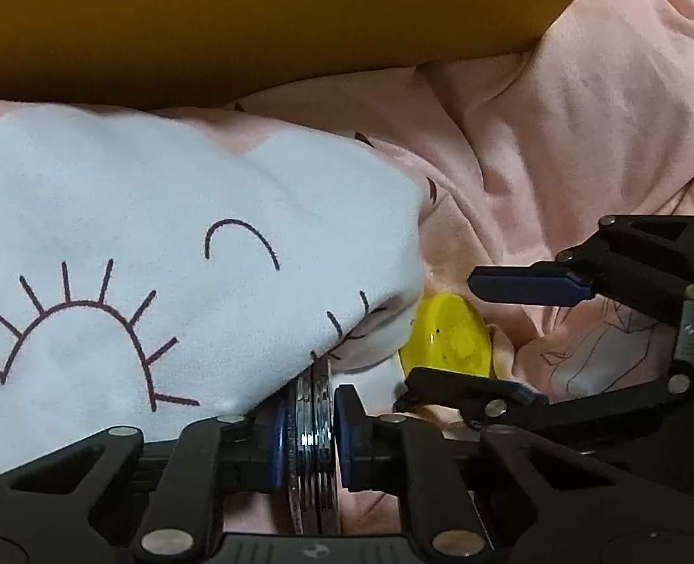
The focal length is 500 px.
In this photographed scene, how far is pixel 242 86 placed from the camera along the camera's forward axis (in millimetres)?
206

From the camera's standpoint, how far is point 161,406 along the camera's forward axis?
0.116 m

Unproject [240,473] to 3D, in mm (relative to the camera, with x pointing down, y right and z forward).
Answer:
(41, -23, 99)

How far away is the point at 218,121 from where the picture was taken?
176 millimetres

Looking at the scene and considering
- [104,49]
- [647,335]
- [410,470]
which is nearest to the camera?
[410,470]

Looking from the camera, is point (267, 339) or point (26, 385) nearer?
point (26, 385)

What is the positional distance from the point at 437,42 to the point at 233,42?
0.340 feet

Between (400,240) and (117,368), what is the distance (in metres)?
0.103

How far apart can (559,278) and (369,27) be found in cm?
13.0

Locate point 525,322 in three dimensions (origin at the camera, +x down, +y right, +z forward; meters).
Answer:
(0.021, 0.093, 0.247)

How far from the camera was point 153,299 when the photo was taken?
4.80 inches

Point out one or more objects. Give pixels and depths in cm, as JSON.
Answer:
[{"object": "compact", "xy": [312, 461], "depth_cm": 12.6}, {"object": "pink duvet", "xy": [611, 115], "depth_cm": 23.2}]

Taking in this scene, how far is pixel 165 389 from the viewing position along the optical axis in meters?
0.117

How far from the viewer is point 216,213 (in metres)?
0.142

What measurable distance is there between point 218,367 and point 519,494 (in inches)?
3.23

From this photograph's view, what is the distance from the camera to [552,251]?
0.274 m

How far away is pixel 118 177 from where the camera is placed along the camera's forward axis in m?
0.130

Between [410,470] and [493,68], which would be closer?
[410,470]
